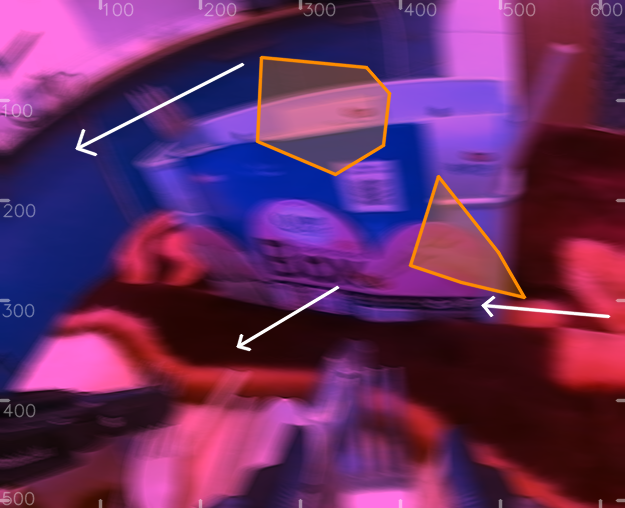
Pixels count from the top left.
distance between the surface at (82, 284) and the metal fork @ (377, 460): 709 millimetres
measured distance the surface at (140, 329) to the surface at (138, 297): 43 millimetres
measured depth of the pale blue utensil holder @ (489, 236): 147 millimetres
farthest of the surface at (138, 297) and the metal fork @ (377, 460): The surface at (138, 297)
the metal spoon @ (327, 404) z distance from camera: 153 millimetres
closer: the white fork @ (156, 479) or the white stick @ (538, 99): The white stick
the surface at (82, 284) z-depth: 650 millimetres
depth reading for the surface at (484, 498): 67 millimetres
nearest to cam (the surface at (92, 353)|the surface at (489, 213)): The surface at (489, 213)
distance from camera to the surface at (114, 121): 621 millimetres
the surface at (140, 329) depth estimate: 251 millimetres
